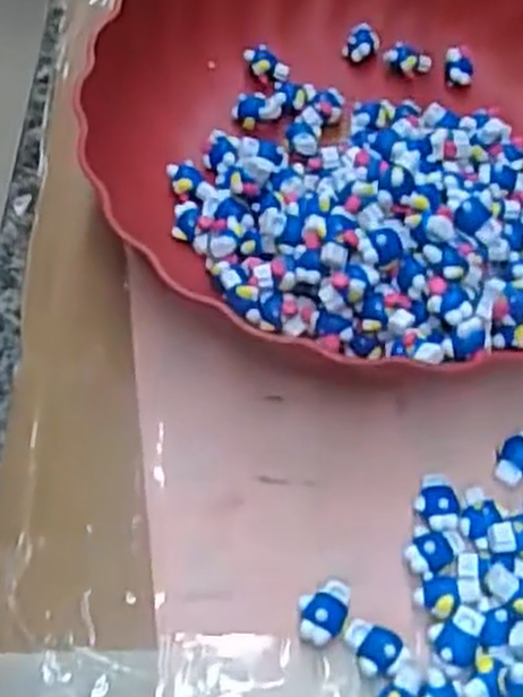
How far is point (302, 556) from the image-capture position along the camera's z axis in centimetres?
30.4

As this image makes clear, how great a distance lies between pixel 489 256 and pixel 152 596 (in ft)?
0.586

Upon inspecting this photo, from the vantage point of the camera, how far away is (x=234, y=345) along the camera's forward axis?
34.8 cm

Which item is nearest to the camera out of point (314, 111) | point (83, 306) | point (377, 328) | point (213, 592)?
point (213, 592)

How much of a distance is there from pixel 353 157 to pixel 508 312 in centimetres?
9.0

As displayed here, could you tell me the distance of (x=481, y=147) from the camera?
1.259 ft

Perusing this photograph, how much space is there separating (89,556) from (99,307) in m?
0.107

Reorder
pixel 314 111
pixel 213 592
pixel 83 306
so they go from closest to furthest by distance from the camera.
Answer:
pixel 213 592, pixel 83 306, pixel 314 111

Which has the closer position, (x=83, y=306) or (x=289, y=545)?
(x=289, y=545)

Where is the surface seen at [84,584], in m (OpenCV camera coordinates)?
(-0.059, 0.079, 0.298)

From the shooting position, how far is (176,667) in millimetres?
284

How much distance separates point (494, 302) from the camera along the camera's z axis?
332 mm

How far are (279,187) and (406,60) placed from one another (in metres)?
0.112

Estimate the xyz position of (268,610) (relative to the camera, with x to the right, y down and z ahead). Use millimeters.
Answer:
(2, 87, 293)

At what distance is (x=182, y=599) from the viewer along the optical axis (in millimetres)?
295

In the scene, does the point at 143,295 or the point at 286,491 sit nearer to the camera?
the point at 286,491

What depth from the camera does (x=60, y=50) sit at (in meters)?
0.445

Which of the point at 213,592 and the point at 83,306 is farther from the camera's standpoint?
the point at 83,306

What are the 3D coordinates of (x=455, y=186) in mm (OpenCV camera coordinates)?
(75, -62, 345)

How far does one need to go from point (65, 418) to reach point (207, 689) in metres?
0.114

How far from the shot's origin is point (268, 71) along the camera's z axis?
426mm

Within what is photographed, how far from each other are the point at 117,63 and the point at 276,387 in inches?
5.86

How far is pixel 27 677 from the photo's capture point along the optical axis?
0.926ft
